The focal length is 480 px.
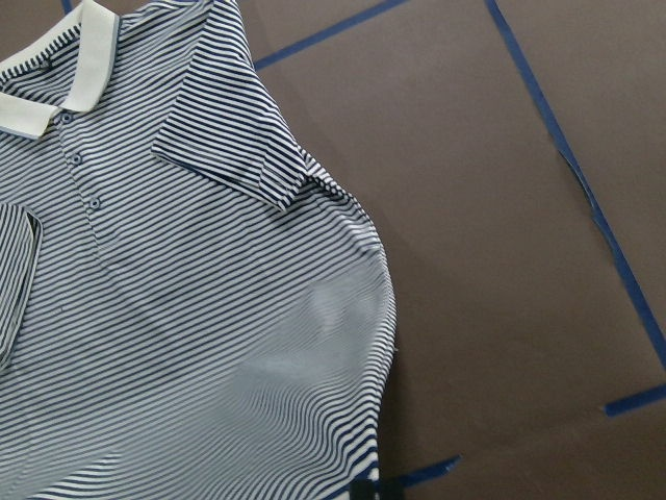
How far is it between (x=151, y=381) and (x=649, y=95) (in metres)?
0.497

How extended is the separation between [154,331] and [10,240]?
0.192m

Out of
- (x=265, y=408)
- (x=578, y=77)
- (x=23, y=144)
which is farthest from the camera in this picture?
(x=23, y=144)

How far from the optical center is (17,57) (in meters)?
0.520

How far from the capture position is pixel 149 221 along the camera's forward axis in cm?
46.2

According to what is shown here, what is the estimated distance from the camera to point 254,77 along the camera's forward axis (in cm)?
45.5

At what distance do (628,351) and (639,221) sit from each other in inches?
4.15

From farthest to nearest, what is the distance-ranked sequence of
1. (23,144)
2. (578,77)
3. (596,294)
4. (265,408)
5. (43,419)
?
(23,144) → (43,419) → (578,77) → (596,294) → (265,408)

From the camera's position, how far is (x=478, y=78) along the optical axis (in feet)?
1.418

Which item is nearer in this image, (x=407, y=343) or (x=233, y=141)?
(x=407, y=343)

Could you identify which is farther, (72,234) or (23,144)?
(23,144)

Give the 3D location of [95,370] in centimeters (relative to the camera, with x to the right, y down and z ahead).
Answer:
(-22.0, 11.2, 44.2)

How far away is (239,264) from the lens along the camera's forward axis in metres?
0.435

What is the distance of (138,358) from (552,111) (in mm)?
426

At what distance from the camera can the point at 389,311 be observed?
360mm

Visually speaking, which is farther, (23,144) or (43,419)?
(23,144)

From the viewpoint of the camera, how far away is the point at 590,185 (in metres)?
0.401

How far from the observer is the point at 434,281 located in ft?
1.355

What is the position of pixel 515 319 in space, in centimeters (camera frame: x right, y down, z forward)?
(14.9, 5.8, 39.7)

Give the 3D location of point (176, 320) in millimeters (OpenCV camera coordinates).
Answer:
(-143, 65, 436)

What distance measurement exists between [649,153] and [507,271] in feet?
0.498

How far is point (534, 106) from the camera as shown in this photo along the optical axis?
42.0cm

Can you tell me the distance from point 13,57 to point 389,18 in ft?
1.339
